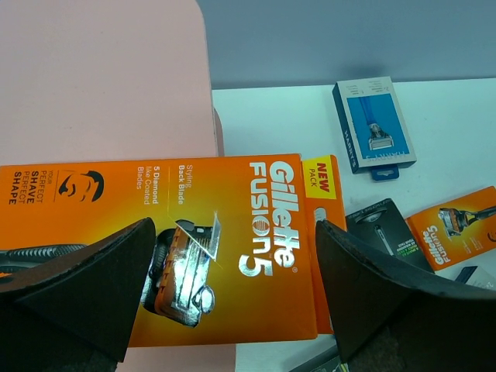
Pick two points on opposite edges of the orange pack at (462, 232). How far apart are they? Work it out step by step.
Actual size ≈ 9.8 cm
Endpoints: (450, 201), (471, 256)
Size in the image = sqrt((471 - 450)^2 + (256 - 201)^2) = 59 px
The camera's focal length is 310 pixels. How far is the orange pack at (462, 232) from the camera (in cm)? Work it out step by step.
Depth = focal length * actual size / size in the image = 310 * 9.8 / 59 = 51.5 cm
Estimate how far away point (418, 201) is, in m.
0.567
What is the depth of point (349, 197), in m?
0.570
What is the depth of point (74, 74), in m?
0.222
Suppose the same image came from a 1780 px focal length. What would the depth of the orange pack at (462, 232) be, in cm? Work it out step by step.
Depth = focal length * actual size / size in the image = 1780 * 9.8 / 59 = 295.7 cm
